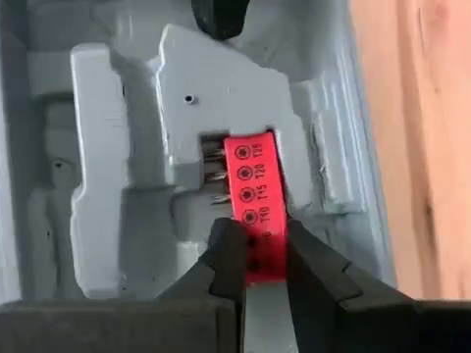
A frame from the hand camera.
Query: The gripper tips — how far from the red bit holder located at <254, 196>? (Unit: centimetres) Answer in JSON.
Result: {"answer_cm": 1.6}
